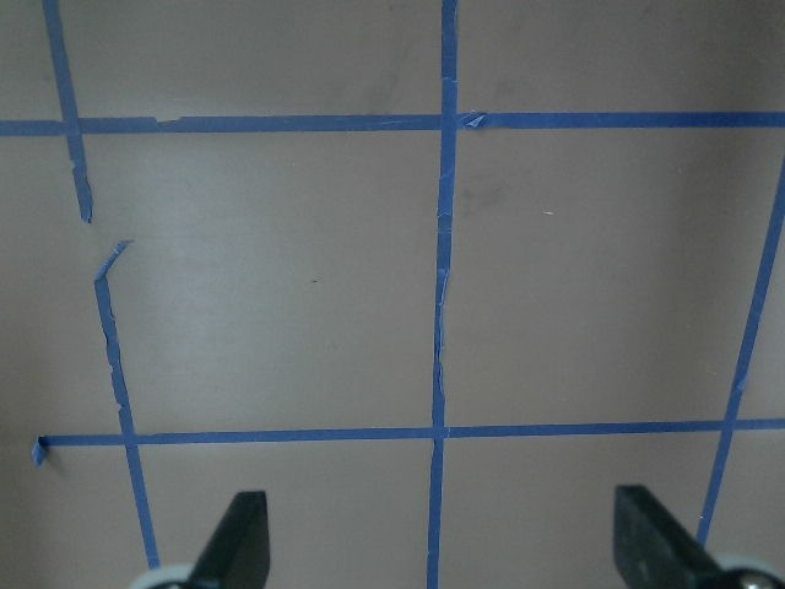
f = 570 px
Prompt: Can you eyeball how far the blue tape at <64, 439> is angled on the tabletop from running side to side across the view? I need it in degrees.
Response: 1

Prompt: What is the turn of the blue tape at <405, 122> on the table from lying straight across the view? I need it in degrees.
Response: 1

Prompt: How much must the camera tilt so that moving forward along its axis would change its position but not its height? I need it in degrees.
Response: 70

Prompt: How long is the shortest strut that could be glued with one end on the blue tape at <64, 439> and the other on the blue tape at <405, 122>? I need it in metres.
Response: 0.228

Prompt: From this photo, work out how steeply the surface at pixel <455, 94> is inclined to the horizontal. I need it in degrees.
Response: 0

